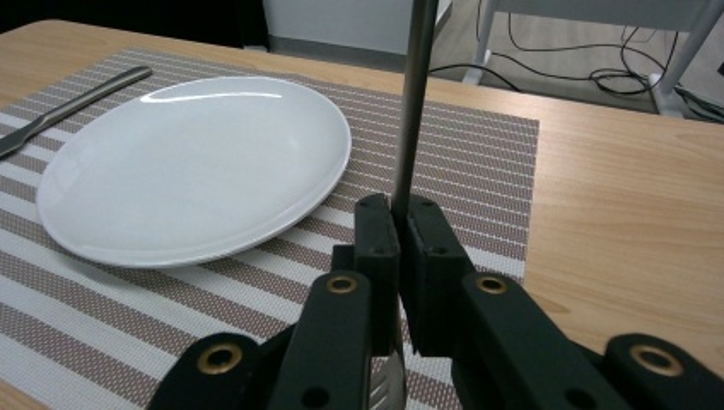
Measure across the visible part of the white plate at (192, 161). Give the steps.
Real size: about 19.4 cm
Edge pixels: (38, 211), (349, 133)
Size in the image = sqrt((349 - 38)^2 + (211 - 133)^2) = 321 px
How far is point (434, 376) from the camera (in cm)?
16.3
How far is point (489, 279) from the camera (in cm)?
7.2
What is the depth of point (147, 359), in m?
0.170
